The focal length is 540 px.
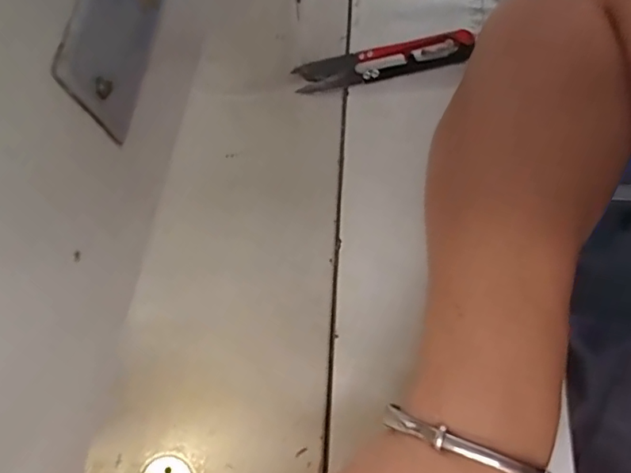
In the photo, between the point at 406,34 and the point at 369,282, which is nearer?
the point at 369,282

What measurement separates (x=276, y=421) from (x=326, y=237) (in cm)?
9.7

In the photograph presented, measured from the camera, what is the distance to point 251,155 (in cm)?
31.4

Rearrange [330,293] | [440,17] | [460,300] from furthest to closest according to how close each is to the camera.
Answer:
1. [440,17]
2. [330,293]
3. [460,300]

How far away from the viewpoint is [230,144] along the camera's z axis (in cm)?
31.2

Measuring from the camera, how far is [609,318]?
0.508m

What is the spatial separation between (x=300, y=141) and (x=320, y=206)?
0.147ft

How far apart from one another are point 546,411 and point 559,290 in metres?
0.048

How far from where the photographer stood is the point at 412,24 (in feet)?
1.205

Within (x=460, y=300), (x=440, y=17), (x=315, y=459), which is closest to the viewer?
(x=460, y=300)

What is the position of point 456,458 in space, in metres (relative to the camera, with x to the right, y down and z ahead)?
(0.049, 0.077, 0.188)

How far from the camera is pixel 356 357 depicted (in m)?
0.269

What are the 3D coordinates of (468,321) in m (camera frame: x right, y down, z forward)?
(0.060, 0.033, 0.212)

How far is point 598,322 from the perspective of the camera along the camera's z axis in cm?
50.9

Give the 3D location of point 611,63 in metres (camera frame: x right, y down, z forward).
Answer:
(0.122, -0.071, 0.223)

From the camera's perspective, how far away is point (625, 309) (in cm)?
51.5

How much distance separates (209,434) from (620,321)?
414 mm

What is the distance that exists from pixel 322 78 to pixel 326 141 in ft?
0.129

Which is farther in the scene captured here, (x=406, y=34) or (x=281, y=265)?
(x=406, y=34)

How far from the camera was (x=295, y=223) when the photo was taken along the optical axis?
0.987 ft

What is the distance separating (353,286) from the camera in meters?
0.283

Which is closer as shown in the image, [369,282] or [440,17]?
[369,282]

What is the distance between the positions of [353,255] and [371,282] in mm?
17
